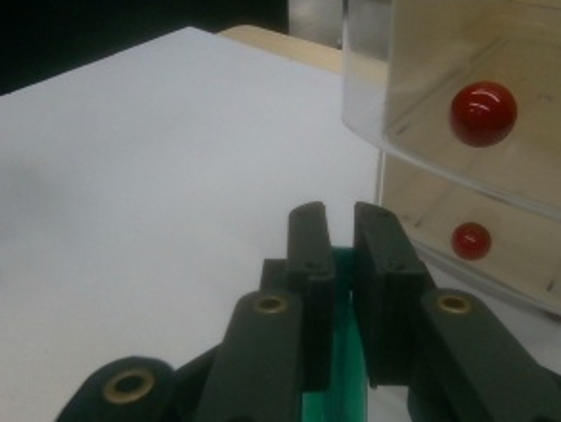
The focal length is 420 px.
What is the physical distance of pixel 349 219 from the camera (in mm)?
284

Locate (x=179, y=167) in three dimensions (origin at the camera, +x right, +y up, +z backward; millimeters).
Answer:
(-82, 35, -345)

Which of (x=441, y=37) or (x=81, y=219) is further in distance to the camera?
(x=81, y=219)

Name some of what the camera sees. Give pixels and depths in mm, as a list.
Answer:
- red round knob [483, 114]: 105 mm

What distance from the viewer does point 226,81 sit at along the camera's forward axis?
45.4 cm

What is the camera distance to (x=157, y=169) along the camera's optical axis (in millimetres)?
344

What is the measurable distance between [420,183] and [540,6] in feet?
0.468

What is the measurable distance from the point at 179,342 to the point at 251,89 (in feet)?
0.951

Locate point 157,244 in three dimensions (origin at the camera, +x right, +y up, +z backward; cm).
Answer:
(-8.1, -2.2, -28.3)

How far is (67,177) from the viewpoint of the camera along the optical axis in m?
0.346

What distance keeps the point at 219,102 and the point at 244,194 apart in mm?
148

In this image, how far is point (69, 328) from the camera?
240mm

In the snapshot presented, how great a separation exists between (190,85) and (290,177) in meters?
0.198

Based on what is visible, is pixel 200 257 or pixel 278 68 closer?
pixel 200 257

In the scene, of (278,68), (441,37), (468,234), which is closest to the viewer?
(468,234)

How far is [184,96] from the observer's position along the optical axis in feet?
1.423

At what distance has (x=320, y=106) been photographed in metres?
0.401

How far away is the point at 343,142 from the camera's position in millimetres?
353
